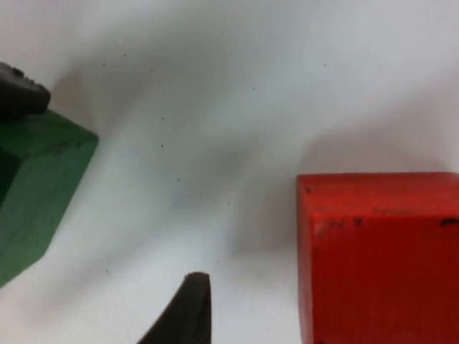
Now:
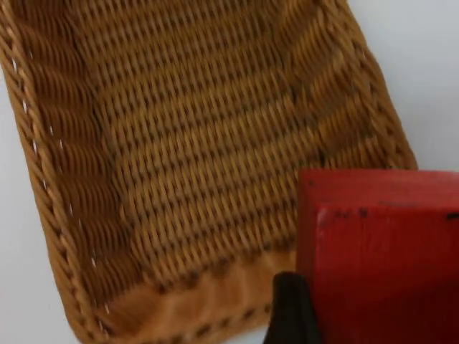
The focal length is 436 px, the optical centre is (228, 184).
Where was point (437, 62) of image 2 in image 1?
out of view
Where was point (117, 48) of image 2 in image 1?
out of view
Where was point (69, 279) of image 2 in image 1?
out of view
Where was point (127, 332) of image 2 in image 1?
out of view
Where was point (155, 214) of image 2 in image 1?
out of view
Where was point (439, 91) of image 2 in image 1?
out of view
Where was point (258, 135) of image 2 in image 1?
out of view
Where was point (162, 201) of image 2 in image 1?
out of view
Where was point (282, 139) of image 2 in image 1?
out of view
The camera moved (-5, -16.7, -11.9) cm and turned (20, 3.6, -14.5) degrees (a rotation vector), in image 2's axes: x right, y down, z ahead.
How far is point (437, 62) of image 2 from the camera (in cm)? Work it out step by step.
Match in image 1: out of view, so can't triangulate
Depth ≈ 30.7 cm
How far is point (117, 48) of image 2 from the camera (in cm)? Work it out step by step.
Match in image 1: out of view, so can't triangulate
Depth ≈ 30.2 cm
